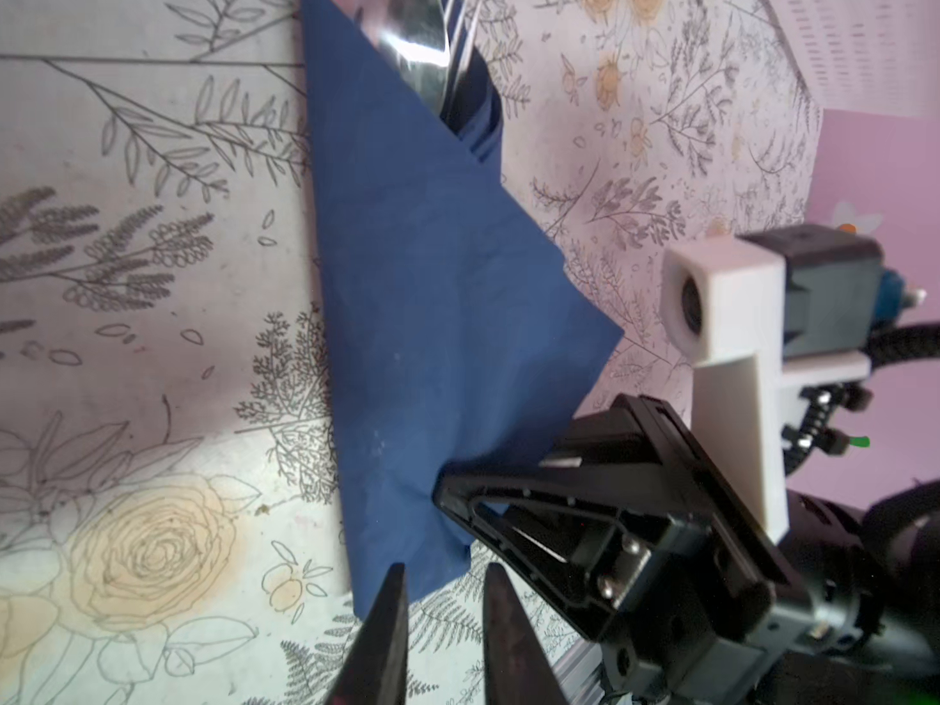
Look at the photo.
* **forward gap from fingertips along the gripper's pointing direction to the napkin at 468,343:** 2.8 in.
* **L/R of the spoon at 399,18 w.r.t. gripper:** Left.
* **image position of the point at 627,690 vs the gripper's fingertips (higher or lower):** Lower.
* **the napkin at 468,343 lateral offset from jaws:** Right: 0.3 in.
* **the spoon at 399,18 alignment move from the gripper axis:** Left: 0.5 in, up: 4.3 in.
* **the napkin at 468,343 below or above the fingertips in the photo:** Above.
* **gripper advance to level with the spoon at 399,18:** 3.6 in.
